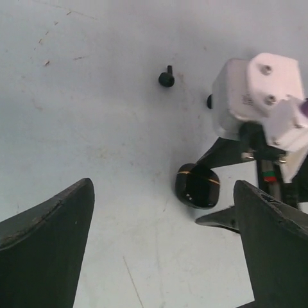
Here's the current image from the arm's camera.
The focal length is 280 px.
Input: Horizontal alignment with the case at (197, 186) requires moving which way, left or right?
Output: Right.
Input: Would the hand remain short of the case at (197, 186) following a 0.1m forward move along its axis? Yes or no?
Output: no
